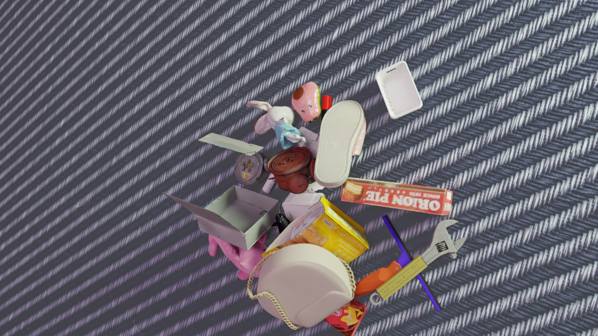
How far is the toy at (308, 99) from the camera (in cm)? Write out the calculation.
Edge pixels: (307, 82), (307, 122)
Actual span across the view ≈ 11.0 cm
Span in pixels = 122 - 82 = 40 px
Focal length ≈ 430 px
Depth = focal length × actual span / span in pixels = 430 × 11.0 / 40 = 118.2 cm
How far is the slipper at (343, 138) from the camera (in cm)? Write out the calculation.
Edge pixels: (347, 100), (333, 188)
Actual span across the view ≈ 22.2 cm
Span in pixels = √((347 - 333)² + (188 - 100)²) = 89 px
Depth = focal length × actual span / span in pixels = 430 × 22.2 / 89 = 107.3 cm
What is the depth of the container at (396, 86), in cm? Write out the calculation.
Edge pixels: (388, 66), (407, 114)
Actual span across the view ≈ 12.6 cm
Span in pixels = √((407 - 388)² + (114 - 66)²) = 52 px
Depth = focal length × actual span / span in pixels = 430 × 12.6 / 52 = 104.2 cm
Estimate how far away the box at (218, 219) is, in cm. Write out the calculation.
Edge pixels: (163, 193), (263, 233)
Actual span across the view ≈ 26.8 cm
Span in pixels = √((263 - 163)² + (233 - 193)²) = 108 px
Depth = focal length × actual span / span in pixels = 430 × 26.8 / 108 = 106.7 cm
